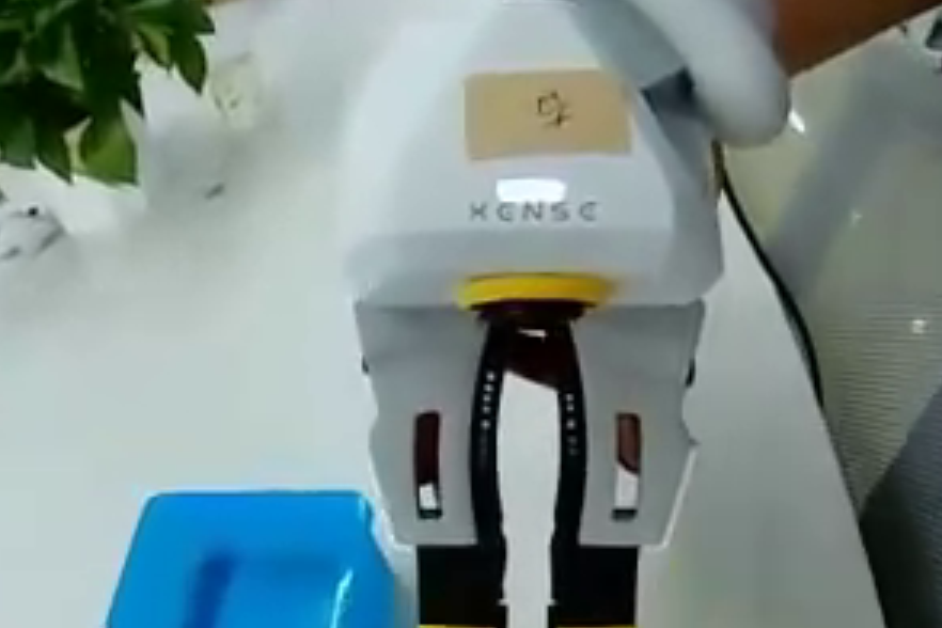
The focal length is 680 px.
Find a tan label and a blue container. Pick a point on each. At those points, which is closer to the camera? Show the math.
Tan label: at (520, 110), depth ~ 9.8 cm
Blue container: at (251, 616), depth ~ 29.4 cm
Comparison: 9.8 < 29.4
Closer: tan label
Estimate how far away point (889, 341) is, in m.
0.349
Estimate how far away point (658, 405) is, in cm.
16.1
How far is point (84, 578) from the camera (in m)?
0.322
